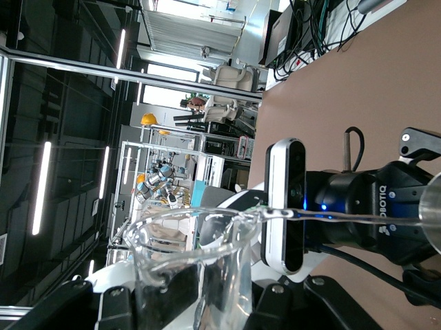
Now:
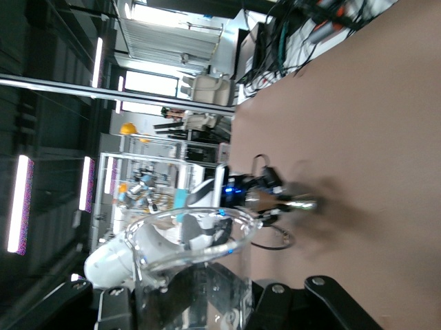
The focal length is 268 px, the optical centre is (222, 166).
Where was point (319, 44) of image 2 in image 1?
[370, 13]
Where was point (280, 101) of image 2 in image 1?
[318, 81]
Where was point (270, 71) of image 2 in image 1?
[306, 50]
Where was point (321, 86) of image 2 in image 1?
[372, 59]
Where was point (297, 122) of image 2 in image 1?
[339, 100]
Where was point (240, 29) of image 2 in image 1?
[271, 11]
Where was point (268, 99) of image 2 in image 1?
[303, 80]
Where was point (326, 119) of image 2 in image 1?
[377, 94]
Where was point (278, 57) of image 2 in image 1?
[318, 33]
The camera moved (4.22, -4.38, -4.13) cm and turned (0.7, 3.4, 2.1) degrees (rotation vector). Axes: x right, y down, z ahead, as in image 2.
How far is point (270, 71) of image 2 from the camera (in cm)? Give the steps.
Match in image 1: (306, 50)
Lens distortion: small
Without the rotation = (306, 50) rotated by (-0.7, -3.4, -2.1) degrees = (284, 53)
Parallax in y = 53 - 71 = -18 px
Pixels from centre = 53 - 166 = -113 px
Depth = (focal length * move down - pixels from centre * move ahead) / parallax = (268 * (-4.38) - (-113) * (-4.13)) / (-18) = (-1173.84 - 466.69) / (-18) = -1640.53 / (-18) = 91.1 cm
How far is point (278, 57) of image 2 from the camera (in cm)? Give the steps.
Match in image 1: (318, 33)
Lens distortion: small
Without the rotation = (318, 33) rotated by (-0.7, -3.4, -2.1) degrees = (295, 36)
Parallax in y = 36 - 57 = -21 px
Pixels from centre = 36 - 166 = -130 px
Depth = (focal length * move down - pixels from centre * move ahead) / parallax = (268 * (-4.38) - (-130) * (-4.13)) / (-21) = (-1173.84 - 536.9) / (-21) = -1710.74 / (-21) = 81.5 cm
